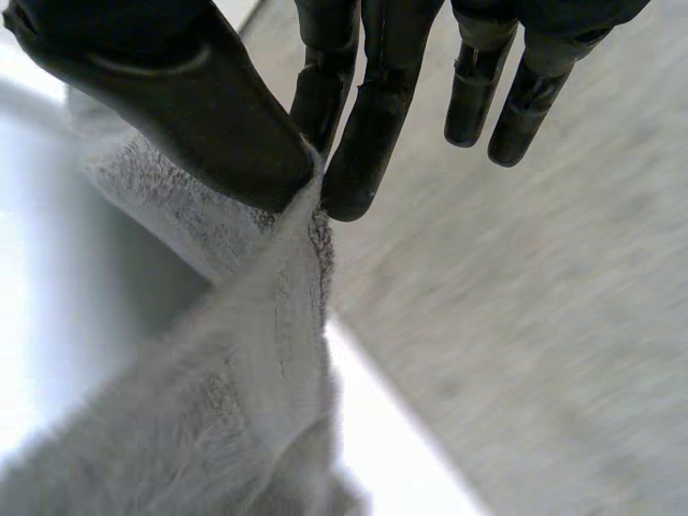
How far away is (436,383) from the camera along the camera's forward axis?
58.7 cm

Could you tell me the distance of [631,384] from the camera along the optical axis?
1.568ft

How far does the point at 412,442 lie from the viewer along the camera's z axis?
0.55 meters

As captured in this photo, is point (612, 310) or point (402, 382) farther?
point (402, 382)

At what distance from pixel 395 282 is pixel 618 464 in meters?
0.35

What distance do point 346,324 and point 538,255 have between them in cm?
29.6

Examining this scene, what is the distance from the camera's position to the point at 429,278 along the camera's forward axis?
24.16 inches

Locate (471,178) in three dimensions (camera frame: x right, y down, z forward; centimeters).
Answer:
(18.7, -10.8, 60.4)

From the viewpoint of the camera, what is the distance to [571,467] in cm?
49.5

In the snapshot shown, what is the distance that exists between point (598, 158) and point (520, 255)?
151 millimetres

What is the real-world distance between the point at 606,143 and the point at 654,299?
0.20 meters

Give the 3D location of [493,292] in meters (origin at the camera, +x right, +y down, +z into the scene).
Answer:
(0.206, 0.052, 0.567)

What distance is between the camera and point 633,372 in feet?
1.57

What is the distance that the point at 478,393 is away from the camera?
0.56 meters

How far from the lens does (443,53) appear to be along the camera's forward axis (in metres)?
0.65

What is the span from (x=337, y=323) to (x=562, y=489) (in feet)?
1.19

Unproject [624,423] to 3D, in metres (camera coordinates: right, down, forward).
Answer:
(0.322, 0.192, 0.476)

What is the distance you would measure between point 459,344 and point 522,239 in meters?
0.17

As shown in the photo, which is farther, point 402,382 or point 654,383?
point 402,382

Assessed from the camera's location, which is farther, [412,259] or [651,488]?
[412,259]

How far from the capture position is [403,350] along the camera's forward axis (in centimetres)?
61.8
